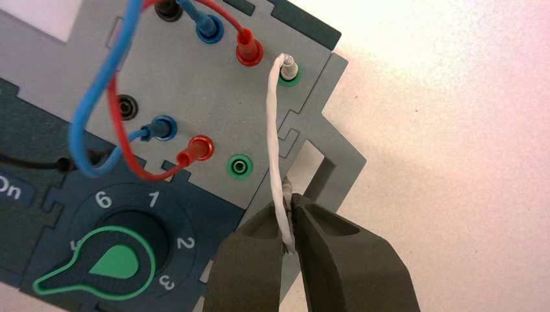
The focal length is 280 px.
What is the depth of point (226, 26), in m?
0.140
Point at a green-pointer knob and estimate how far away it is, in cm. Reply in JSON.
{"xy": [111, 260], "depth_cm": 14.0}
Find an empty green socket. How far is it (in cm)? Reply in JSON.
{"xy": [239, 166], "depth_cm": 15.5}
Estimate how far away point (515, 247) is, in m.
0.261
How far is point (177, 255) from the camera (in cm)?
16.3
